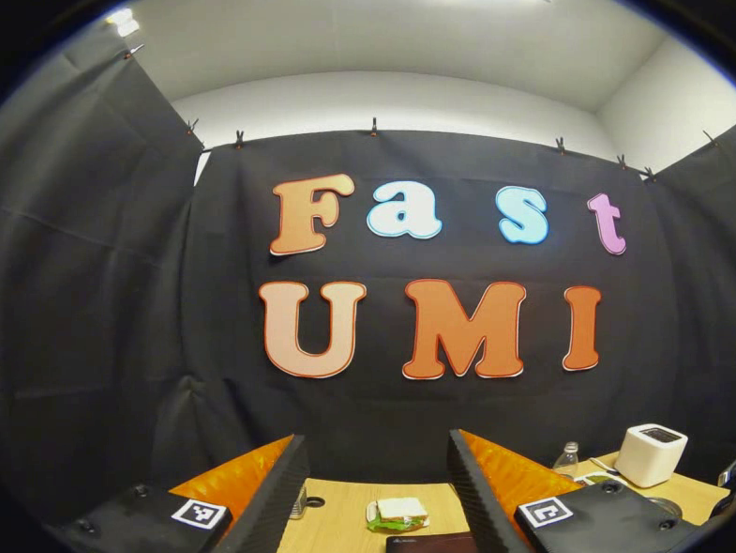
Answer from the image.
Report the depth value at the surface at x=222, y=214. It's roughly 95.0 centimeters from the lens.
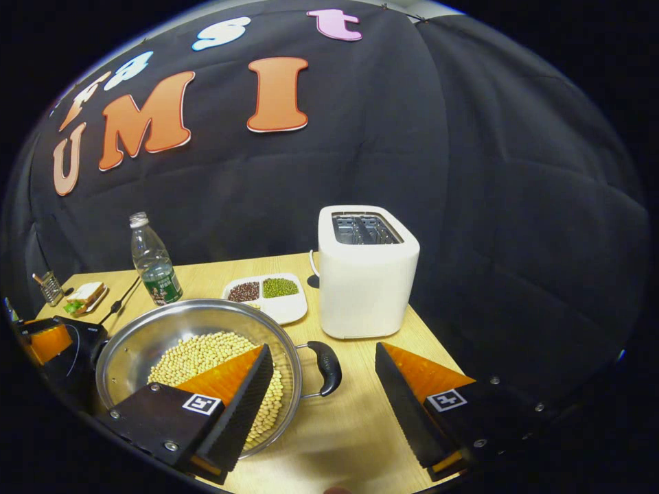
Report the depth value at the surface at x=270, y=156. It's roughly 50.1 centimeters from the lens.
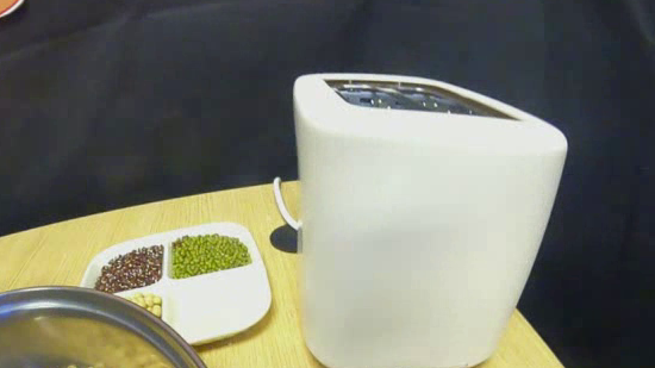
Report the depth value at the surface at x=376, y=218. It's roughly 13.9 centimeters from the lens.
